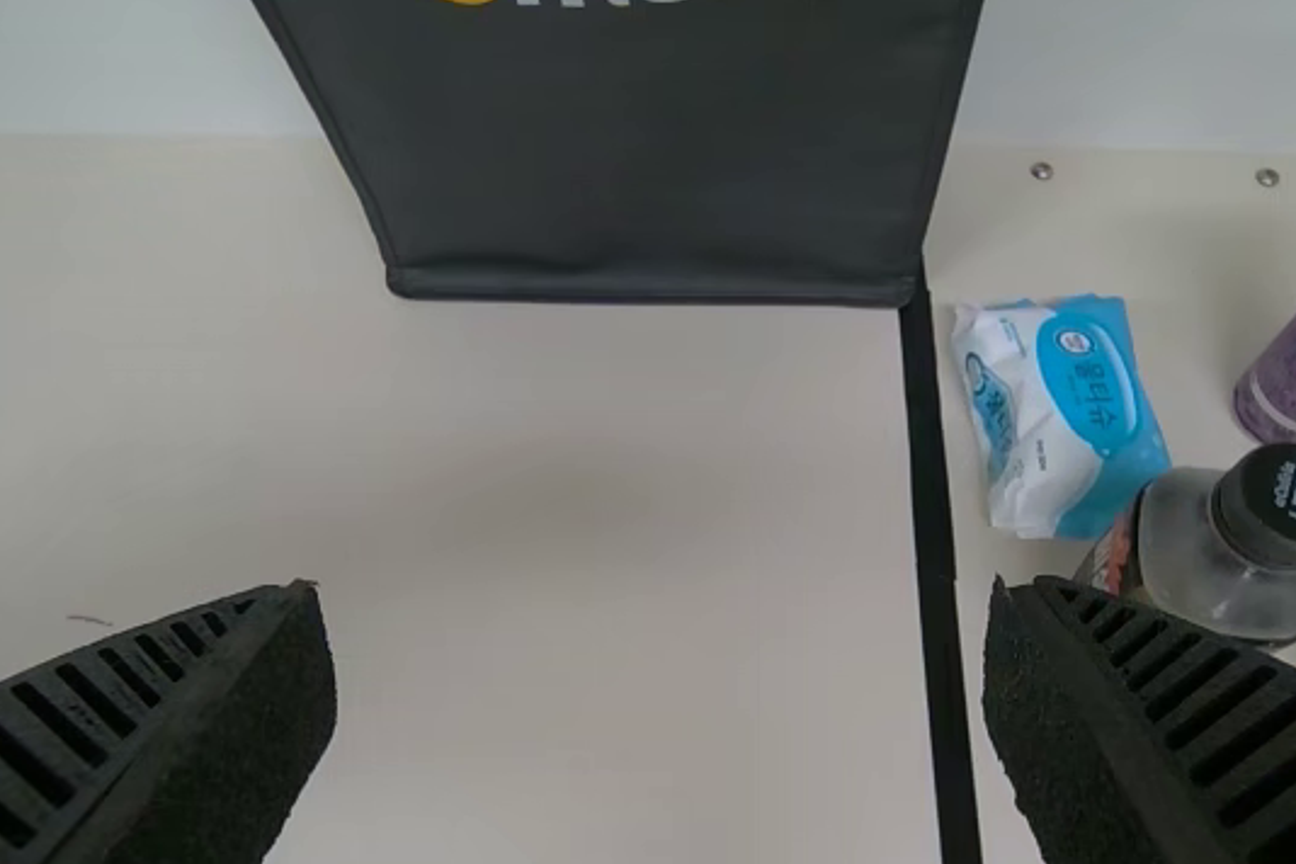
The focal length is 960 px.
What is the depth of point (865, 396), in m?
0.515
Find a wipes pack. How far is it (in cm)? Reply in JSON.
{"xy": [1069, 430], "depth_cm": 44.9}
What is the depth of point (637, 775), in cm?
42.7
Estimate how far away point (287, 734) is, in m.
0.100
